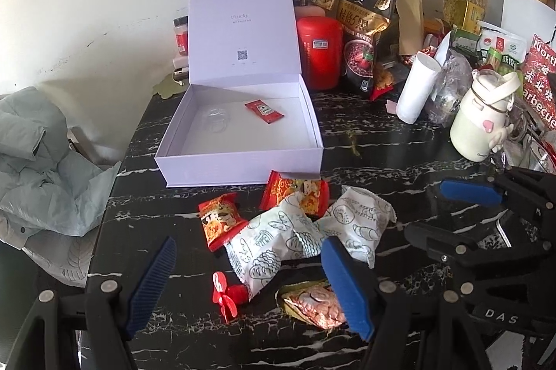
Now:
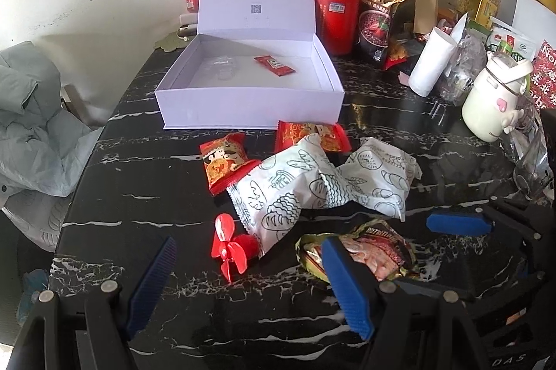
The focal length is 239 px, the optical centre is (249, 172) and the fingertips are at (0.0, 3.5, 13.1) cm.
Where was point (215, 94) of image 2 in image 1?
[207, 159]
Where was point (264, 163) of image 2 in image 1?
[251, 223]
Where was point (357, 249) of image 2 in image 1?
[323, 298]
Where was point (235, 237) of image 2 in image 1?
[229, 287]
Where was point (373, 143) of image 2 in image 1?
[349, 195]
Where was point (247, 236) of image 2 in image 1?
[238, 285]
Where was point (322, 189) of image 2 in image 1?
[297, 244]
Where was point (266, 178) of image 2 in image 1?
[252, 237]
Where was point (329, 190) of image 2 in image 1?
[303, 245]
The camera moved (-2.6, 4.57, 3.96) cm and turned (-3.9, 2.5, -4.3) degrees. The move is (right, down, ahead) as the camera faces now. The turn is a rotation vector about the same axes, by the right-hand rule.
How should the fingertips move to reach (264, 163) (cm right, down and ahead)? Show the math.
Match in image 1: (251, 223)
Lens distortion: small
Without the rotation = (251, 223) rotated by (3.9, -2.5, 4.3) degrees = (237, 206)
Parallax in y = 206 - 163 = 43 px
Pixels from centre = 206 - 172 = 34 px
Depth = (focal length × move down - pixels from centre × move ahead) / parallax = (239 × 4.57 - 34 × 3.96) / 43 = (1092.23 - 134.64) / 43 = 957.59 / 43 = 22.3 cm
Right of the camera = (x - centre x) × depth / focal length = (264 - 249) × 22.3 / 239 = 1.4 cm
Down from the camera = (y - centre y) × depth / focal length = (163 - 172) × 22.3 / 239 = -0.8 cm
From the fingertips = (right, down, depth) - fingertips = (1.4, -0.8, 22.3) - (0.0, 3.5, 13.1) = (1.4, -4.3, 9.2) cm
Would the fingertips close on that exact spot? no
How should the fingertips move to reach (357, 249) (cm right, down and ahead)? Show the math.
Match in image 1: (323, 298)
Lens distortion: large, but it mostly cancels out here
Without the rotation = (323, 298) rotated by (3.9, -2.5, 4.3) degrees = (301, 281)
Parallax in x = 301 - 357 = -56 px
Pixels from centre = 301 - 249 = 52 px
Depth = (focal length × move right - pixels from centre × move ahead) / parallax = (239 × (-2.6) - 52 × 3.96) / (-56) = (-621.4 - 205.92) / (-56) = -827.32 / (-56) = 14.8 cm
Right of the camera ≈ 7.5 cm
Down from the camera ≈ 5.3 cm
From the fingertips = (right, down, depth) - fingertips = (7.5, 5.3, 14.8) - (0.0, 3.5, 13.1) = (7.5, 1.8, 1.7) cm
Would the fingertips close on that exact spot? no
